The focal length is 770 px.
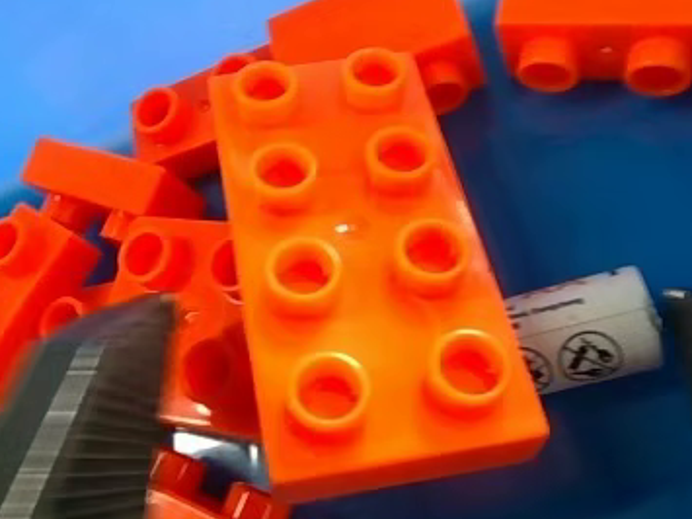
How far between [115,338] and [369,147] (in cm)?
3.8

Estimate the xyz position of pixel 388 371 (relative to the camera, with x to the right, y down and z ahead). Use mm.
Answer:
(5, 12, 84)

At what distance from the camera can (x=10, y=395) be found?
70 millimetres

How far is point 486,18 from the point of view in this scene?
13.1cm

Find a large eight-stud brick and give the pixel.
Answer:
[365,274]

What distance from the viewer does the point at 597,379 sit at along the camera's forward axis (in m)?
0.10

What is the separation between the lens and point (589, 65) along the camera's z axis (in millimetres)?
117

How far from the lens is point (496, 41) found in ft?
0.42

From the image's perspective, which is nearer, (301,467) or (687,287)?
(301,467)

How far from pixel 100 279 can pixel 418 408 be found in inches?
2.95

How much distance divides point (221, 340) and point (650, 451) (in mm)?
59

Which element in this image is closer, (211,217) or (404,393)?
(404,393)

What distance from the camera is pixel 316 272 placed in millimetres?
91

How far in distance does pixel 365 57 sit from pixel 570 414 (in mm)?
56

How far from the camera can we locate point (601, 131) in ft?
0.39

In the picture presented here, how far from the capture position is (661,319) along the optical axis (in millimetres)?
105

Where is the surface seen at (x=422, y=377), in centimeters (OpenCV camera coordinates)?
(0.8, 1.3, 8.3)
